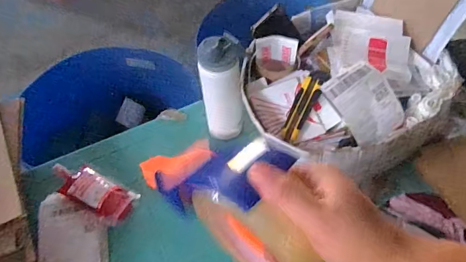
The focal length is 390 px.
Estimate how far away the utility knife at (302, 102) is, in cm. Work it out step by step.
Edge pixels: (320, 70), (284, 141)
Physical span parallel to the image plane ≈ 14.8 cm
Apparent span = √((320 - 284)² + (141 - 70)²) = 80 px
Depth = focal length × physical span / apparent span = 390 × 14.8 / 80 = 72.2 cm
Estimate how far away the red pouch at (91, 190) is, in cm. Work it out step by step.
Edge pixels: (53, 167), (132, 210)
Physical span parallel to the image plane ≈ 17.3 cm
Apparent span = √((132 - 53)² + (210 - 167)²) = 90 px
Depth = focal length × physical span / apparent span = 390 × 17.3 / 90 = 75.0 cm
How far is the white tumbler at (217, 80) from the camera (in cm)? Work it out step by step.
Edge pixels: (225, 33), (224, 140)
Physical span parallel to the image plane ≈ 20.3 cm
Apparent span = √((225 - 224)² + (140 - 33)²) = 107 px
Depth = focal length × physical span / apparent span = 390 × 20.3 / 107 = 74.0 cm
